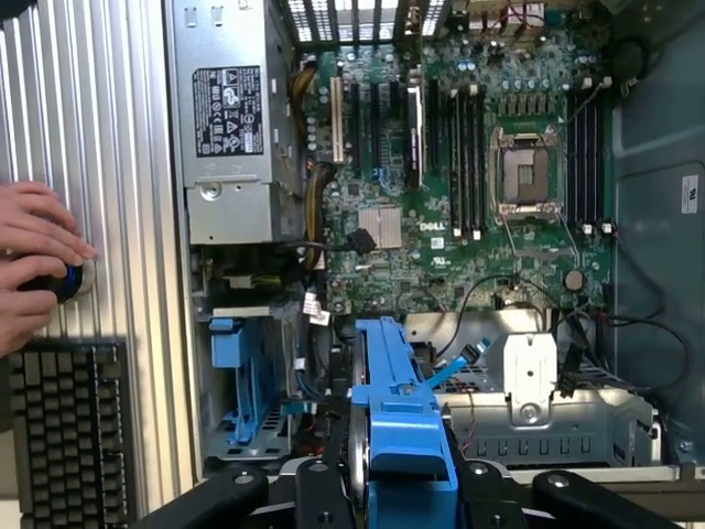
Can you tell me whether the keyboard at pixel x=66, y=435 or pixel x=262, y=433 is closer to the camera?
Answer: pixel x=262, y=433
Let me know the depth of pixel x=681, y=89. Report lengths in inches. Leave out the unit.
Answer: 13.8
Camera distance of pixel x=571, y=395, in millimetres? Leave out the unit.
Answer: 382
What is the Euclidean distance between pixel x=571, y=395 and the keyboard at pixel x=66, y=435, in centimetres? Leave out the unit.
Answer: 52.8
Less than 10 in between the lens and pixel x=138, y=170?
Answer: no
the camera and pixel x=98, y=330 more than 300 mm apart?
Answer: yes
